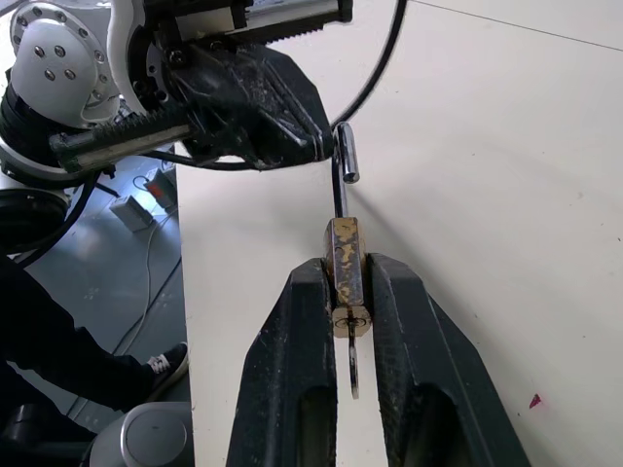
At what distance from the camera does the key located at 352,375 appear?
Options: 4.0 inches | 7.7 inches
4.0 inches
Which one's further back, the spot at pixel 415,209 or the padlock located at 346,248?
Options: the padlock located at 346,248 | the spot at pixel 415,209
the spot at pixel 415,209
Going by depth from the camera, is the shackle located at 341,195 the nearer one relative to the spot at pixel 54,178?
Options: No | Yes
Yes
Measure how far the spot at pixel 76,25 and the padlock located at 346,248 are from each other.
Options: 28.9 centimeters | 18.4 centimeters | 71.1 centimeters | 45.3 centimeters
18.4 centimeters
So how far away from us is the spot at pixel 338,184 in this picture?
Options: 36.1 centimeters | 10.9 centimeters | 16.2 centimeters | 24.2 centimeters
10.9 centimeters
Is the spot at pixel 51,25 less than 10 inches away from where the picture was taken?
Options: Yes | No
Yes
